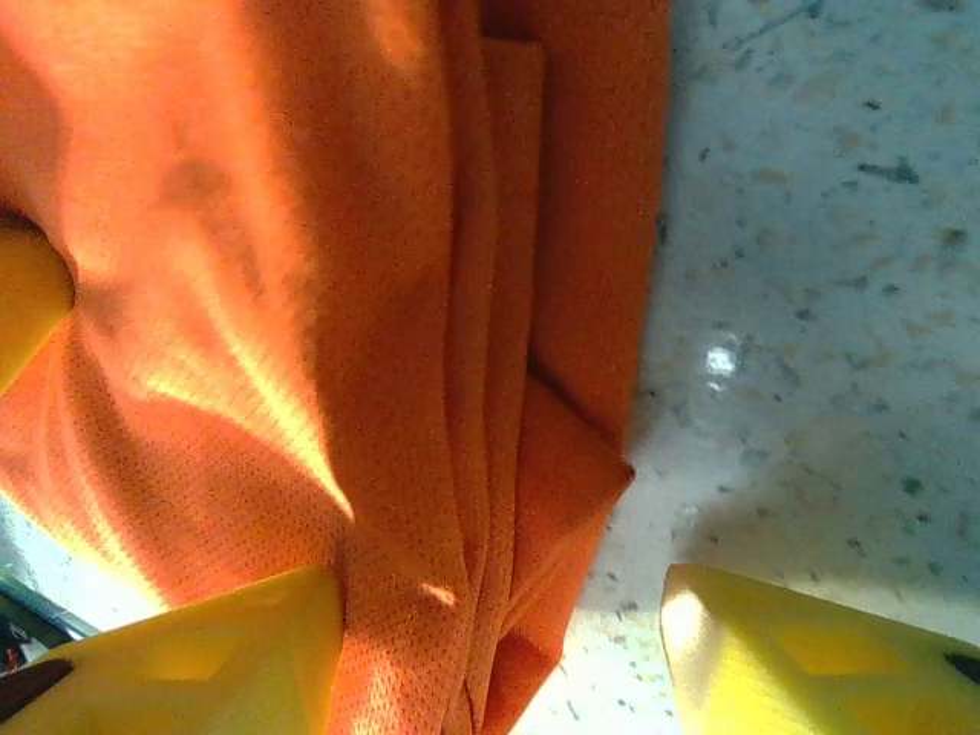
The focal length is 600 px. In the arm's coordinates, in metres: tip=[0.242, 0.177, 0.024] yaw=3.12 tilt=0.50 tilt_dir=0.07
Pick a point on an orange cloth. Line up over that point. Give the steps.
Orange cloth: pixel (328, 218)
Going straight down, the gripper lands at: (501, 596)
Gap right in the image: about -0.019 m
Gap up in the image: about 0.058 m
Image right, in the arm's axes = (cos(yaw), sin(yaw)) = (cos(3.12), sin(3.12)) = (-1.000, 0.022)
Image up, in the arm's axes = (-sin(yaw), cos(yaw)) = (-0.022, -1.000)
Move = gap right * image right + gap up * image up = -0.019 * (-1.000, 0.022) + 0.058 * (-0.022, -1.000) = (0.018, -0.058) m
New position = tip + move = (0.242, 0.177) + (0.018, -0.058) = (0.260, 0.119) m
Distance to move = sqrt(0.018^2 + (-0.058)^2) = 0.061 m
Lined up before moving (within 0.02 m)? 0.061 >= 0.02, so no
